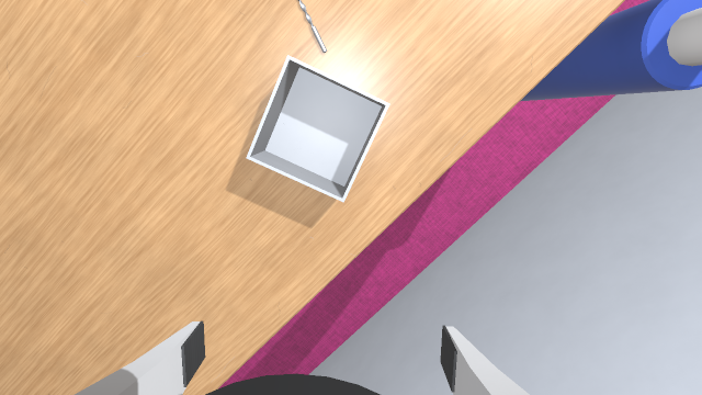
- How much farther forward along the gripper's axis is the drill bit at 313,27 than the fingertips? Use a full sentence.
- Only counting the approach direction, the drill bit at 313,27 is forward of the fingertip plane by 25.2 cm.
- How far forward along the approach axis does the bin at 316,128 sit relative to the gripper's fingertips? Use a full sentence.
- Counting only the direction the gripper points, the bin at 316,128 is ahead of the jaw tips by 25.7 cm.
- fingers to pixel 246,64 how far
Use a full sentence.
- From the end effector fingertips to pixel 246,64 it is 30.9 cm.
- Would the gripper still be short of pixel 478,56 after advancing 20 cm in the direction it points?
- Yes
- How far is the bin at 316,128 laterally from where the fingertips are? Use a full sentence.
- The side offset from the fingertips to the bin at 316,128 works out to 2.5 cm to the left.
